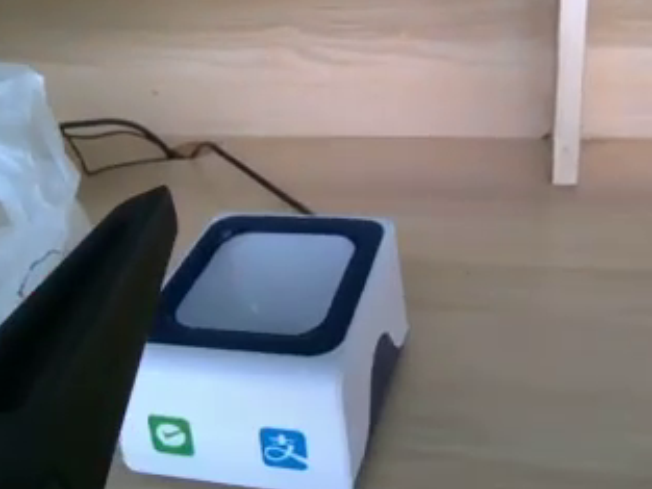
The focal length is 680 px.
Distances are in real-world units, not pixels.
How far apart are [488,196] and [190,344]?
26.2 centimetres

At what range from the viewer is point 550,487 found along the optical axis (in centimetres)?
23.3

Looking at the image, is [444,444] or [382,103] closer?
[444,444]

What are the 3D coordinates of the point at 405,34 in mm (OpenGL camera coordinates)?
(63, 164, -524)

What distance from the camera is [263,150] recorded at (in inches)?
22.96

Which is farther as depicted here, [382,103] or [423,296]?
[382,103]

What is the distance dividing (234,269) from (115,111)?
0.442 meters

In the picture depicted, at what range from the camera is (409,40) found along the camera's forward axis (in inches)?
20.72

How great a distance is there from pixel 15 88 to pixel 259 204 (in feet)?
0.562

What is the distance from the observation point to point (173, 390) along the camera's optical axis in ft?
0.816

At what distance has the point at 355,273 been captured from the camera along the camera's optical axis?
10.86 inches

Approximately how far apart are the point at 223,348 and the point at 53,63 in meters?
0.519

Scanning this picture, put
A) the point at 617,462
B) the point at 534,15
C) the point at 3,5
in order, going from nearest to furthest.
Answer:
the point at 617,462 → the point at 534,15 → the point at 3,5

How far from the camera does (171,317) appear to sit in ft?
0.882

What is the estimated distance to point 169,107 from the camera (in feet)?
2.138

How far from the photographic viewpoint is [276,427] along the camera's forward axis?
24.3cm

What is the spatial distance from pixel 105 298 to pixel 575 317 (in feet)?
0.886

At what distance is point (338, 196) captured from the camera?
18.94 inches

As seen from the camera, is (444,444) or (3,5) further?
(3,5)

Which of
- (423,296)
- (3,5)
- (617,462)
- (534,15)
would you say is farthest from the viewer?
(3,5)

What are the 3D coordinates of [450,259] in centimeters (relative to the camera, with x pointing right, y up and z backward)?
(7.2, -0.8, -38.3)

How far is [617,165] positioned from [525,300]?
0.186 metres

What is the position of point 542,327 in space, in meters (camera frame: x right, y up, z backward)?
(0.103, -0.040, -0.315)
